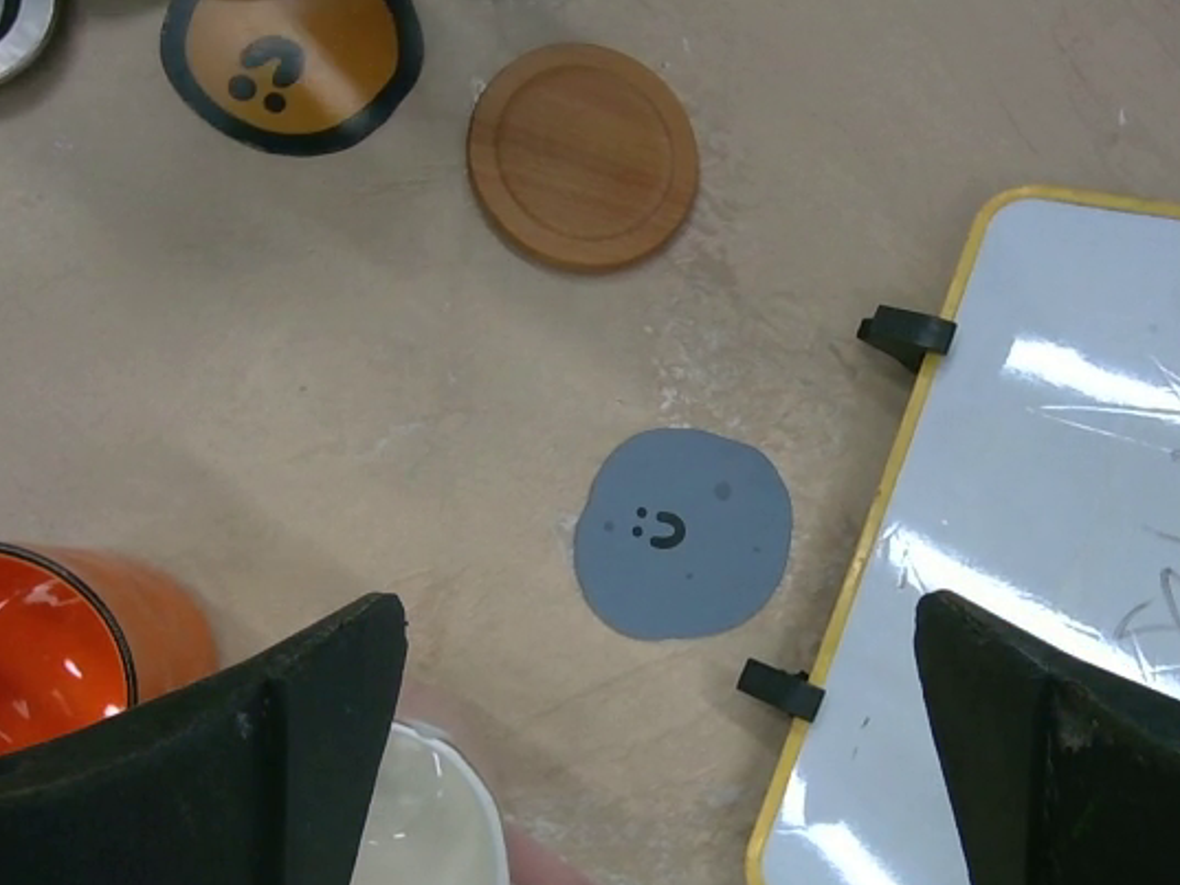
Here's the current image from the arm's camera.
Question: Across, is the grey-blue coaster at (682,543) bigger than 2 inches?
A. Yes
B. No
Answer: A

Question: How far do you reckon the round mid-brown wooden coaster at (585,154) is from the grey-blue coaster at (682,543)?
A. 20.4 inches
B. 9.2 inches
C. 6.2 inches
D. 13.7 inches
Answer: C

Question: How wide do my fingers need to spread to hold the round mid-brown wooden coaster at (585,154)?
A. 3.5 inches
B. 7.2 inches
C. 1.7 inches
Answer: A

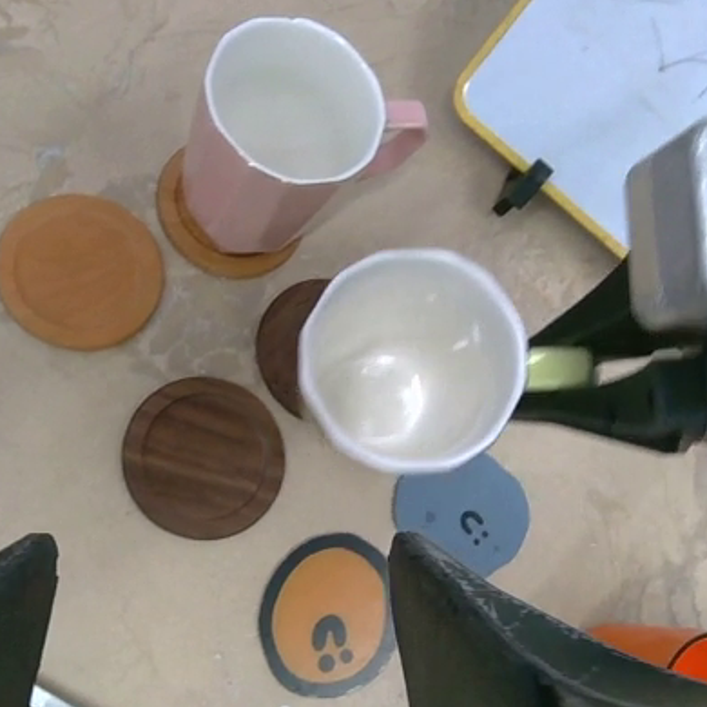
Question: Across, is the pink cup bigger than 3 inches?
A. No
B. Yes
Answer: B

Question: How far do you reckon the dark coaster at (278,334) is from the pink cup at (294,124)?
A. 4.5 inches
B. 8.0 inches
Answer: A

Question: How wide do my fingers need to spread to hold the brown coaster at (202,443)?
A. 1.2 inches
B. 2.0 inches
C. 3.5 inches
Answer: C

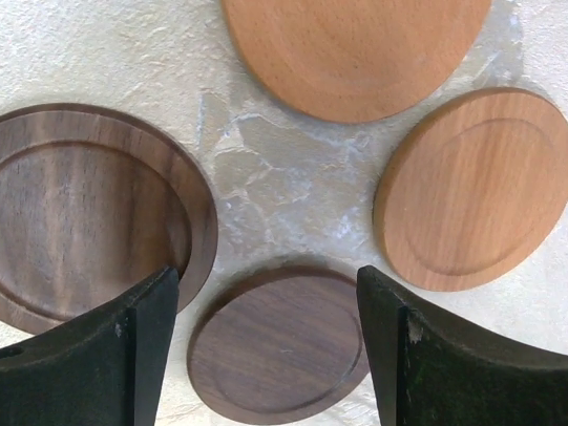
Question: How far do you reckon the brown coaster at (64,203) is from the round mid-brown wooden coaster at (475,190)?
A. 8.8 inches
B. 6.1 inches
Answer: B

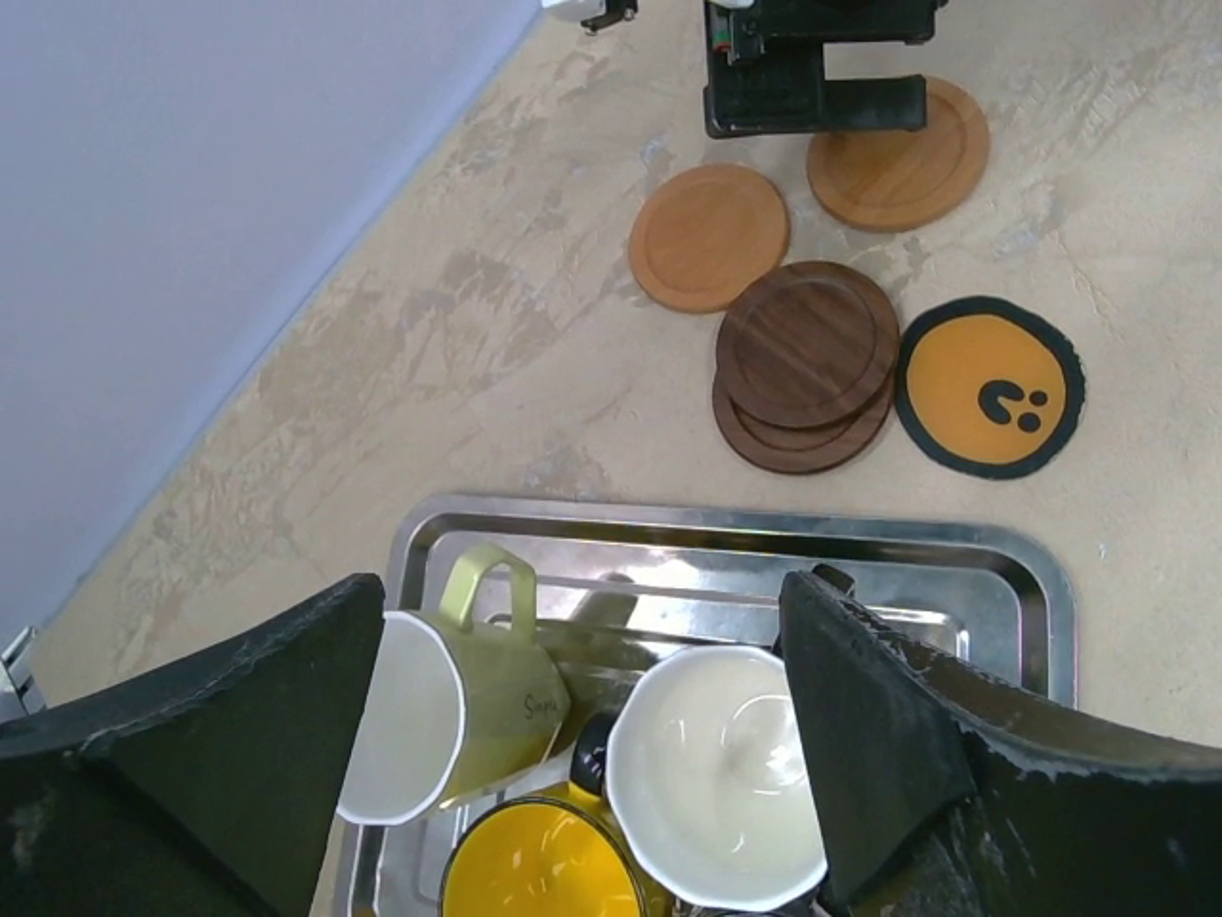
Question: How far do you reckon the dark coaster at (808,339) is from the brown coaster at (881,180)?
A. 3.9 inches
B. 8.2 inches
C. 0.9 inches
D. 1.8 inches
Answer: A

